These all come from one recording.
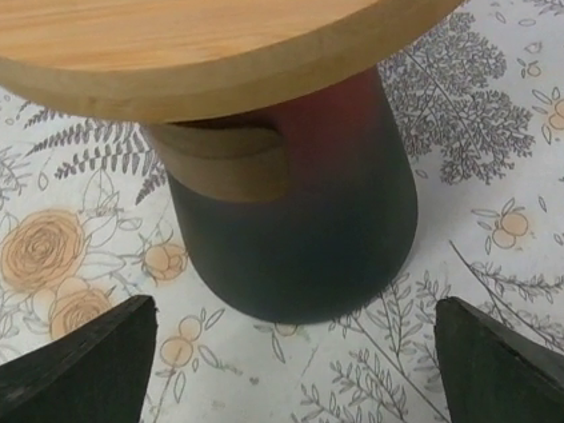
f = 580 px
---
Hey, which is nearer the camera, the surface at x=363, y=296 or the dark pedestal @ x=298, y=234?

the dark pedestal @ x=298, y=234

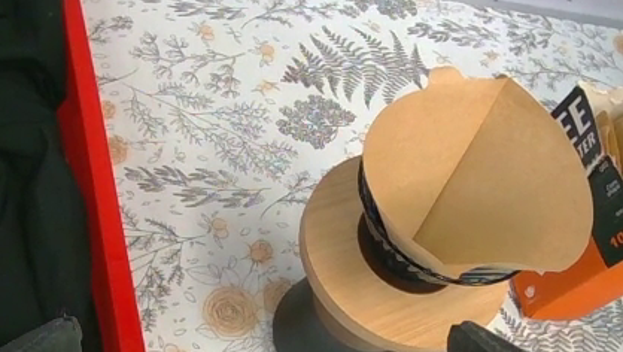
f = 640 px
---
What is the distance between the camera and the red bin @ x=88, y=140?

405 mm

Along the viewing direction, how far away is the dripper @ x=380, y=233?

285 mm

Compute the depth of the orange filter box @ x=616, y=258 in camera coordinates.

443 mm

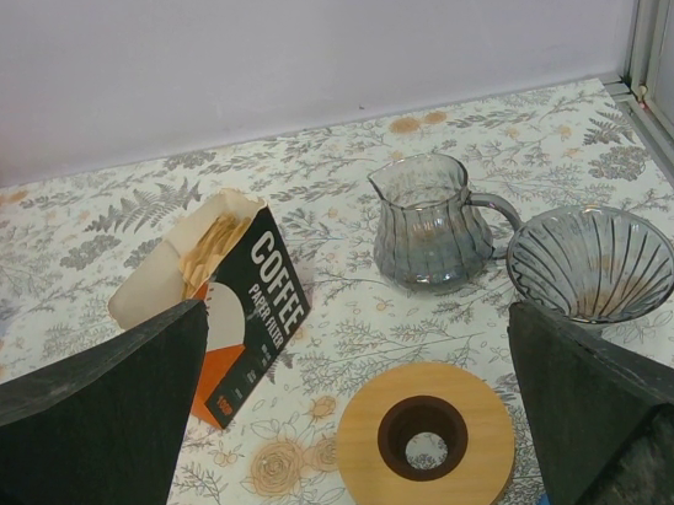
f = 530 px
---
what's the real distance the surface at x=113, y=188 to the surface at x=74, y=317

233 mm

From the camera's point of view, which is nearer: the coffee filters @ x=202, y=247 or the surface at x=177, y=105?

the coffee filters @ x=202, y=247

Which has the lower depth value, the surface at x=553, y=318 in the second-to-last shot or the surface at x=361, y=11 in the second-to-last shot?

the surface at x=553, y=318 in the second-to-last shot

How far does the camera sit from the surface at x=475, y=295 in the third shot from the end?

204 mm

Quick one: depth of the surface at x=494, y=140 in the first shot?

235 mm

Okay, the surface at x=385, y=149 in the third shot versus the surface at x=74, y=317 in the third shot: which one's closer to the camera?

the surface at x=74, y=317 in the third shot

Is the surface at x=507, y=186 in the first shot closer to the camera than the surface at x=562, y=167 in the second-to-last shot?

yep

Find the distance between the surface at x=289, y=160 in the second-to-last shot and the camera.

542 mm

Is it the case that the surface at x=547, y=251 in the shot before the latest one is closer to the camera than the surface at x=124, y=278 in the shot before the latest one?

yep

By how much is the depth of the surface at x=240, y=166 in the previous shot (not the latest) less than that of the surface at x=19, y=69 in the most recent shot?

184 mm

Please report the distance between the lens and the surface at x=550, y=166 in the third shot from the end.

225 mm

